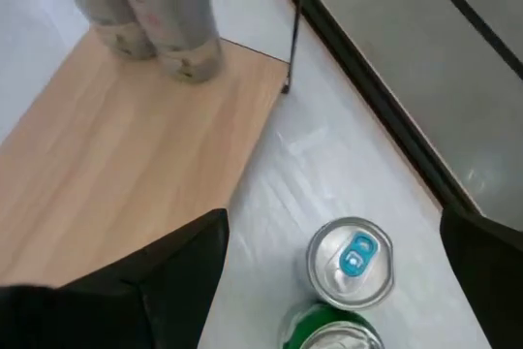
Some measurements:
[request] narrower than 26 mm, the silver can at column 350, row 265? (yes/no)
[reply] No.
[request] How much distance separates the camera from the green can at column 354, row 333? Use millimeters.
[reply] 174 mm.
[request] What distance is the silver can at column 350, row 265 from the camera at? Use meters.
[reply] 0.177 m.
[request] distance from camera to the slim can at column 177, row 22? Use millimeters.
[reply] 221 mm.
